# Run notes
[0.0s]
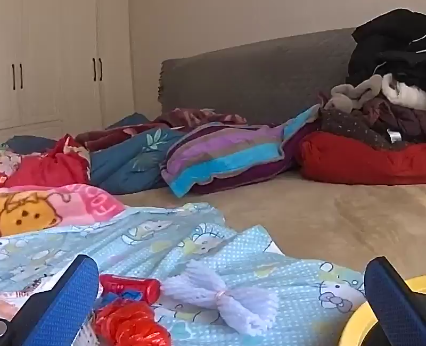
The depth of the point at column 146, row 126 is 156 centimeters.
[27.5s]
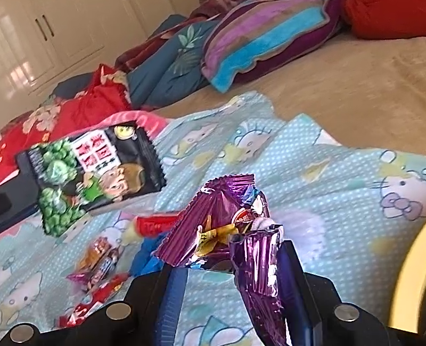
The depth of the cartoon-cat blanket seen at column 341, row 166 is 33 centimeters.
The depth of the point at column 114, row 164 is 16 centimeters.
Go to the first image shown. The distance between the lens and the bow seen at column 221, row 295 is 33 centimeters.
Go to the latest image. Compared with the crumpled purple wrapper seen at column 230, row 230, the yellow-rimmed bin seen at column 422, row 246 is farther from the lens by 8 centimeters.
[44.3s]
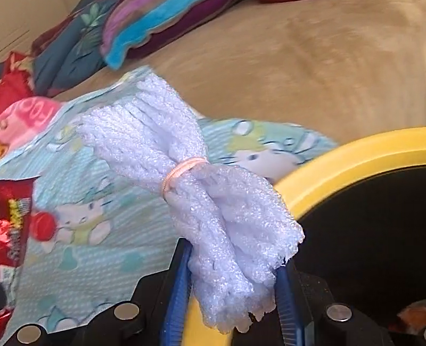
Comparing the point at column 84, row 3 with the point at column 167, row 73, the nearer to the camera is the point at column 167, row 73.
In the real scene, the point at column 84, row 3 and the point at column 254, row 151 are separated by 165 centimeters, point to point.
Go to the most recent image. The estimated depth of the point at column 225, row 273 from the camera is 11 centimeters.
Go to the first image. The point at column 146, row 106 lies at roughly 308 centimeters from the camera.
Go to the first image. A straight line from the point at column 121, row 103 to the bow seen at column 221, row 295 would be 305 centimeters long.
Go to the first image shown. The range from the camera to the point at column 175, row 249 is 49 centimeters.
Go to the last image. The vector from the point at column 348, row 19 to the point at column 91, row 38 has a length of 73 centimeters.
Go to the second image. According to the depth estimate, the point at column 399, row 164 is 30 centimeters from the camera.
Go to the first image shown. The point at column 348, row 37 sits 145 centimeters from the camera.
